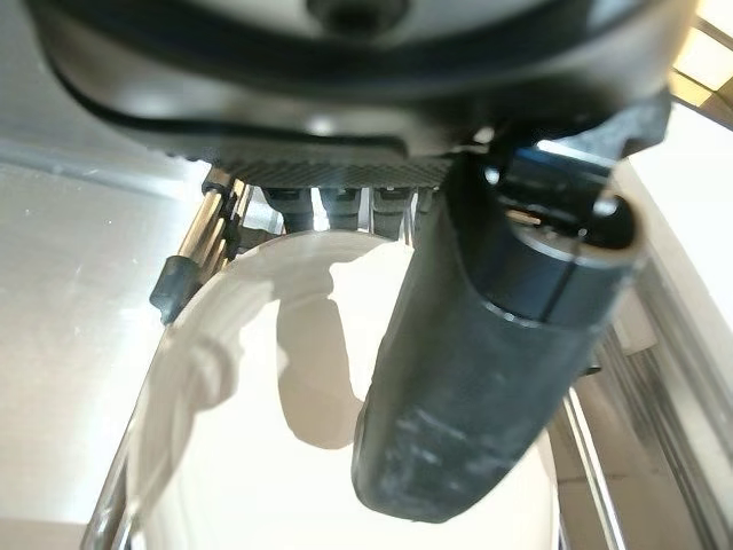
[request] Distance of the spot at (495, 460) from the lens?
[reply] 6.2 cm
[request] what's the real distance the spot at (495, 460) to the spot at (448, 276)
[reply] 3.6 cm
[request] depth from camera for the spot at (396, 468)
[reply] 6.6 cm
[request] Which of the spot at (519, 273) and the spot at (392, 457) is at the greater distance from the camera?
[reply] The spot at (392, 457)
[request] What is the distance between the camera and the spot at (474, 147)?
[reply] 5.6 cm
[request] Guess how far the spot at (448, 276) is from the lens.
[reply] 5.0 cm
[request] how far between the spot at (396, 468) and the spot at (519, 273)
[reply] 4.5 cm
